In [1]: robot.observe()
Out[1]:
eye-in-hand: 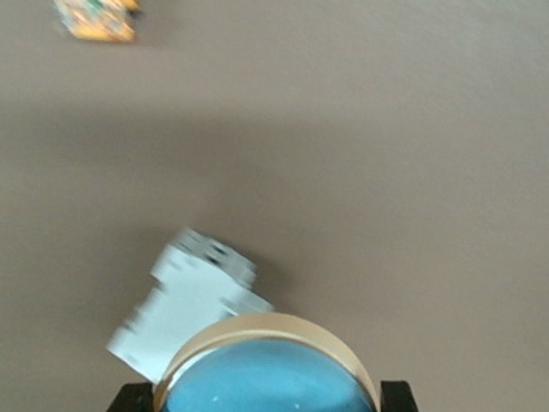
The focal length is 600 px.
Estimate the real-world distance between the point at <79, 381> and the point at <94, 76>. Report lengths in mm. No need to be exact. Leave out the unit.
188
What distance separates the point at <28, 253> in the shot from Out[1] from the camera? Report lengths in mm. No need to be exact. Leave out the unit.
360
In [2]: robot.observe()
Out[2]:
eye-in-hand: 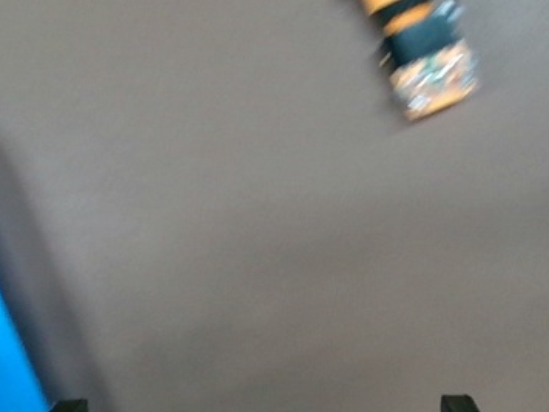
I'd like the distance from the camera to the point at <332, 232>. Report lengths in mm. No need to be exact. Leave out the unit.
311
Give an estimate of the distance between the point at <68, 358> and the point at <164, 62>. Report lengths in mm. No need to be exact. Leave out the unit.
176
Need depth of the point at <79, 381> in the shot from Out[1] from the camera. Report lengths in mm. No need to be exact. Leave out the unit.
379
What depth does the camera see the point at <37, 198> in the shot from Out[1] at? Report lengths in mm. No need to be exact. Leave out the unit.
351
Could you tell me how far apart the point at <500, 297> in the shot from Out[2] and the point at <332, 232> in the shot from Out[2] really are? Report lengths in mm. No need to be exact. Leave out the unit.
92
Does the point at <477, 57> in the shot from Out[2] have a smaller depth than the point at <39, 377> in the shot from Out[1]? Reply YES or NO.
YES
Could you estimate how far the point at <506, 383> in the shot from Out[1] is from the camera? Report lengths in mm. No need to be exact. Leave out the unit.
349
